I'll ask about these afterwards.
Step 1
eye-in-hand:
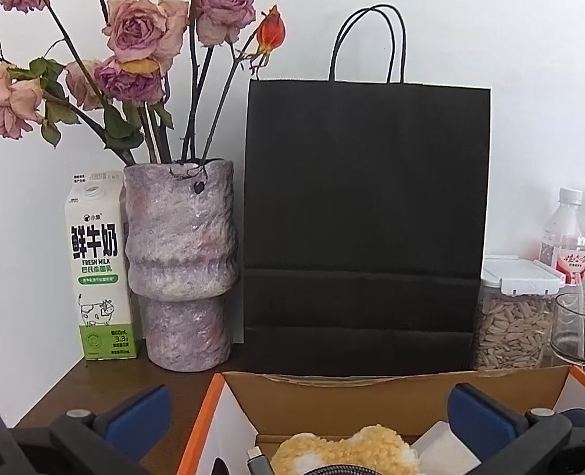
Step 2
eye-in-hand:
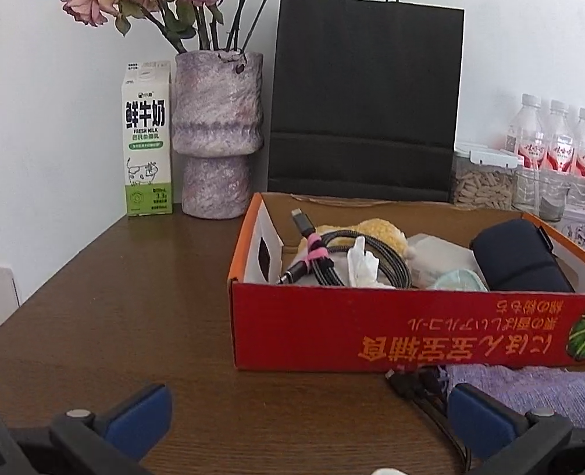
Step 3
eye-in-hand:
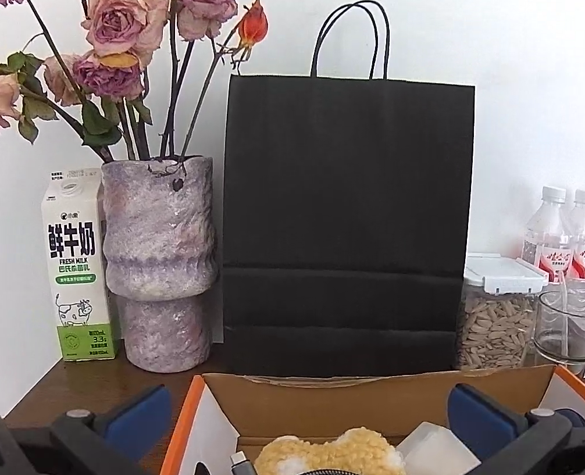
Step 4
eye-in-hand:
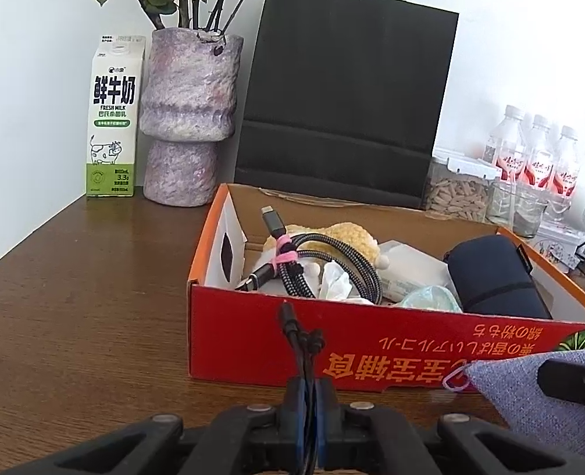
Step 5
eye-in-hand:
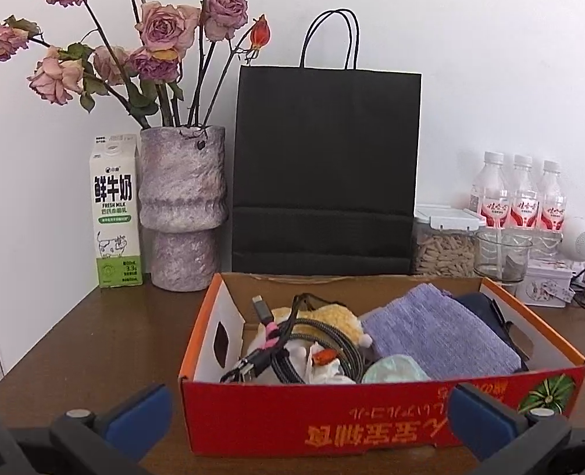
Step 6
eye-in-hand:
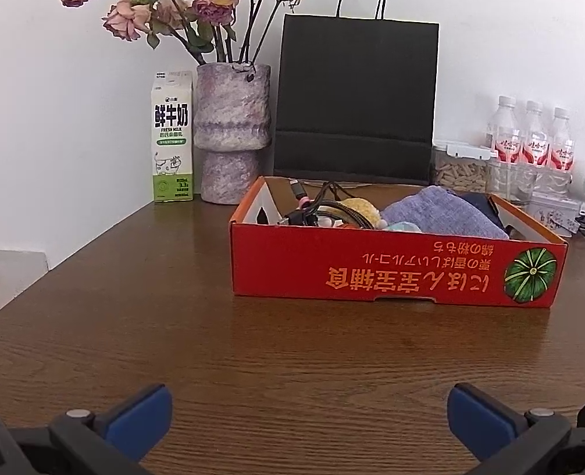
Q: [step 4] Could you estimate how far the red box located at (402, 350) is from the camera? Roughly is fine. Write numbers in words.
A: twenty-six centimetres
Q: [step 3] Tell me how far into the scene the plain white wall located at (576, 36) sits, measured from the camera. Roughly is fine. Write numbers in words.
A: forty-eight centimetres
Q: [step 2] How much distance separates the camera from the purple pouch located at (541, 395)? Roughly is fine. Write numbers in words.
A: twenty-one centimetres
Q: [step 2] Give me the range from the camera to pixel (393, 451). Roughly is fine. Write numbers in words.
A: twenty-two centimetres
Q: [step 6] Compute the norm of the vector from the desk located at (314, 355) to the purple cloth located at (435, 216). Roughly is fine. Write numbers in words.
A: twenty-four centimetres
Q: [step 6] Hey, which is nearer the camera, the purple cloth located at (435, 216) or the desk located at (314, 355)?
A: the desk
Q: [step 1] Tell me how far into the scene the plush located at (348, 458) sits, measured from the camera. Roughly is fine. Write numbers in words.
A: twenty-five centimetres
